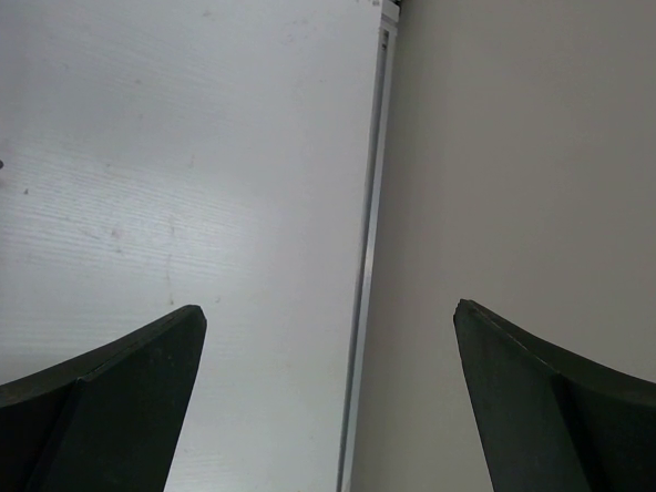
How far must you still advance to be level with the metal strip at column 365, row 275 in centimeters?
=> 21.3 cm
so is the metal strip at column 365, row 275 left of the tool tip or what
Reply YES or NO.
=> NO
